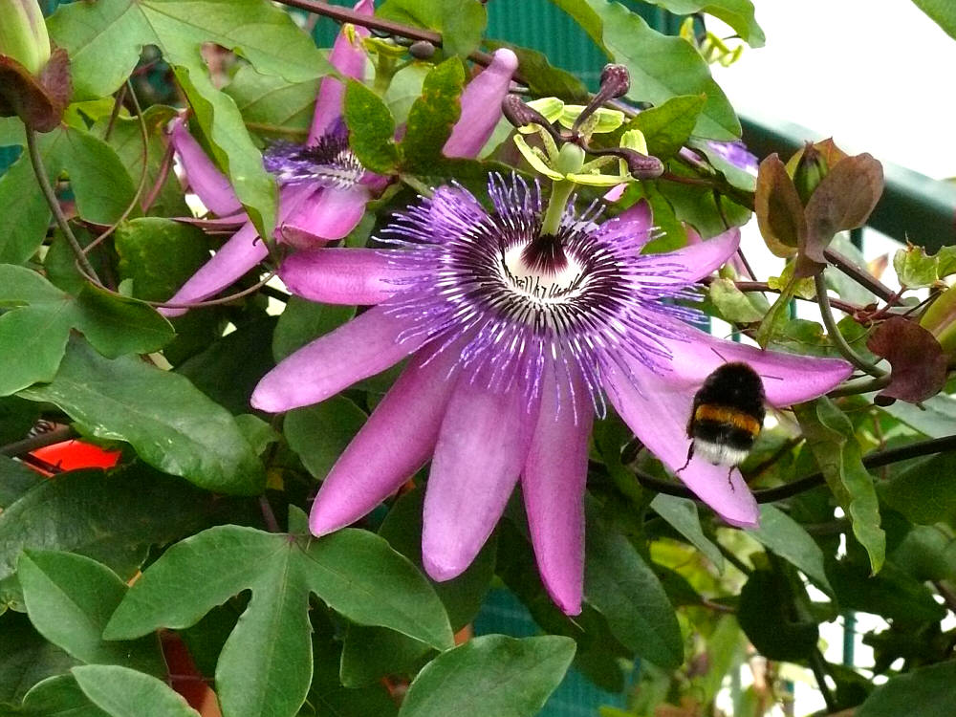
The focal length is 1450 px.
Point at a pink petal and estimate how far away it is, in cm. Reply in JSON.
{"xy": [559, 488], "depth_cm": 25.8}
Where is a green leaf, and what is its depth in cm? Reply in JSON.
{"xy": [154, 419], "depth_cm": 25.6}
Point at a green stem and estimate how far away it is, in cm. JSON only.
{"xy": [57, 207], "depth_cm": 26.9}
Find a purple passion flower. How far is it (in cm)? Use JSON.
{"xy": [515, 368], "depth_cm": 26.6}
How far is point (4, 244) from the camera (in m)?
0.28
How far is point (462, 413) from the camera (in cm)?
25.9
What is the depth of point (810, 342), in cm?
27.6
